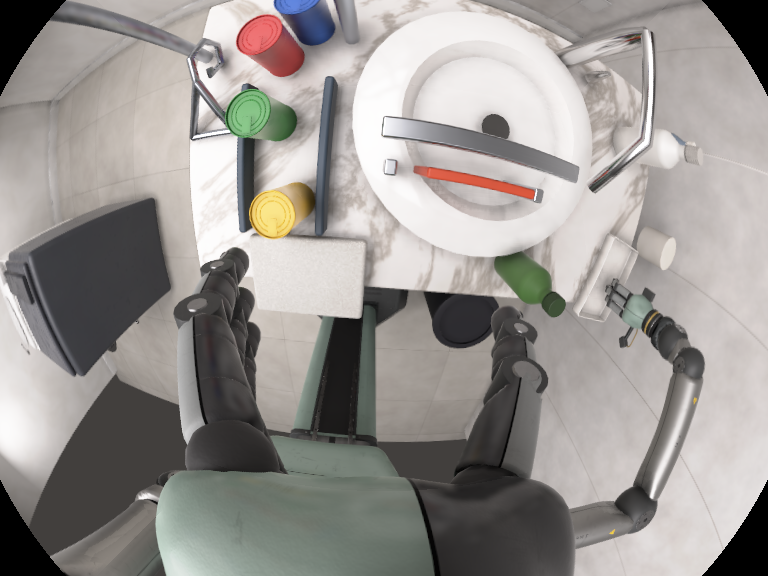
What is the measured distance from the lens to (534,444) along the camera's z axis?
0.059m

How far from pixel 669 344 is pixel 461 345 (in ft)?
3.053

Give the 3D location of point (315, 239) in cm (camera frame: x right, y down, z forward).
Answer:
(-11.8, -8.3, 42.8)

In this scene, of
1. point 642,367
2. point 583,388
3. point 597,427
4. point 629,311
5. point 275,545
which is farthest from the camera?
point 583,388

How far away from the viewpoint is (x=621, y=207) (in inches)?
16.32

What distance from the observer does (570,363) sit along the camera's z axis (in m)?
1.030

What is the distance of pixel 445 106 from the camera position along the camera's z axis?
32.0 cm

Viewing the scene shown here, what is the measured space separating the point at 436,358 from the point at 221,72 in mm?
1784

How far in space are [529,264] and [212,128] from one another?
2.013ft

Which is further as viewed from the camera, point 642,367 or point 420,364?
point 420,364

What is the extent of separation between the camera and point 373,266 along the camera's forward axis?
47.9cm

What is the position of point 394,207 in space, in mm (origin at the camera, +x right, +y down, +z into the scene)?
(16, -123, 382)

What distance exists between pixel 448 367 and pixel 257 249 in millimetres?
1616

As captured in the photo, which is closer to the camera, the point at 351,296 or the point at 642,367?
the point at 351,296

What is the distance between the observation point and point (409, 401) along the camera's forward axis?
1.915 metres

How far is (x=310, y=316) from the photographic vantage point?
59.54 inches

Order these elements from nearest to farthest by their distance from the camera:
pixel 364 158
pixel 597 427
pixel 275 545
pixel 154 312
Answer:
pixel 275 545, pixel 364 158, pixel 597 427, pixel 154 312

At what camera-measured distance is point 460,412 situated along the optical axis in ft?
6.663

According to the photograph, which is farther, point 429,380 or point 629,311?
point 429,380

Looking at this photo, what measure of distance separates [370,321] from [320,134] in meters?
0.817

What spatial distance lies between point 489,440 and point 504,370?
32mm

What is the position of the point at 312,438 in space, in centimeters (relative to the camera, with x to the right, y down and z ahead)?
(-18.0, 37.8, 55.8)

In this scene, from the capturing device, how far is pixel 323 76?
31.6 cm
